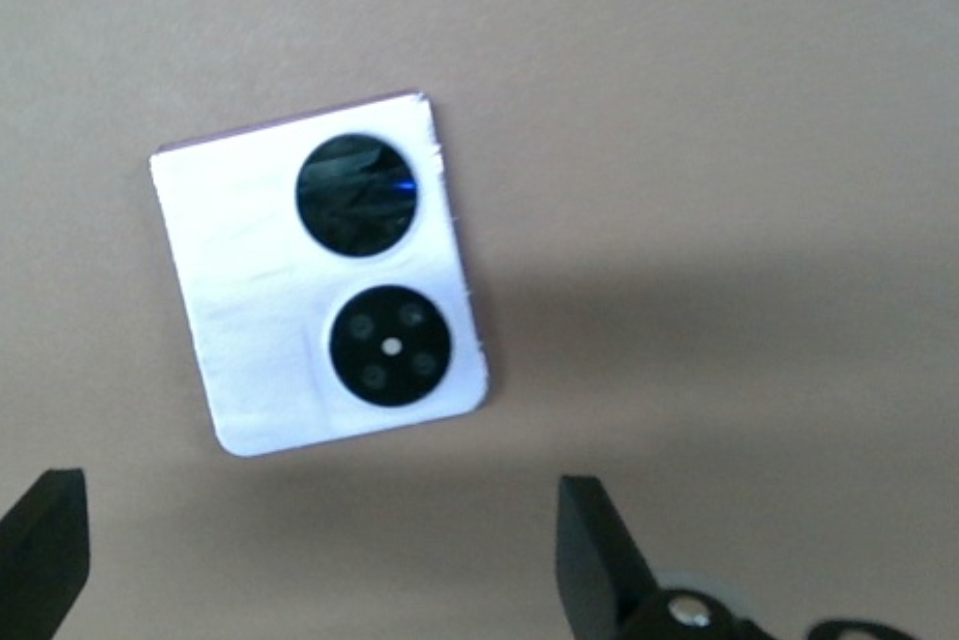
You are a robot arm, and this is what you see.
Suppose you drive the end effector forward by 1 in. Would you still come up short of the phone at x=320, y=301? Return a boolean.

True

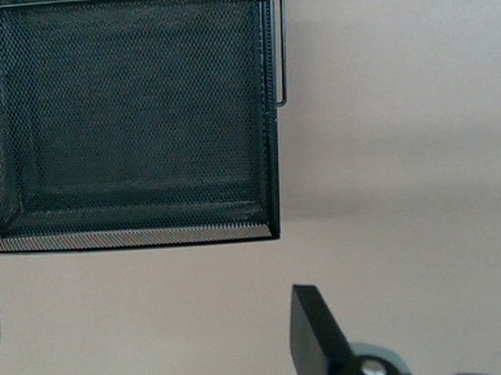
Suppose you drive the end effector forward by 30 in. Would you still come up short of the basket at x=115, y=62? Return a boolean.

False

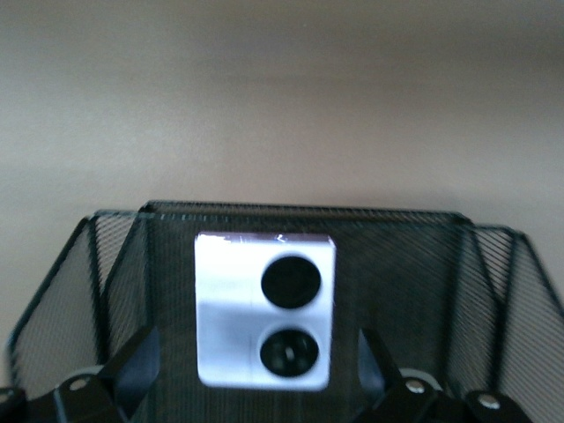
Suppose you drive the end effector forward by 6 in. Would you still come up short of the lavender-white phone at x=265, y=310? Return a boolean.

False

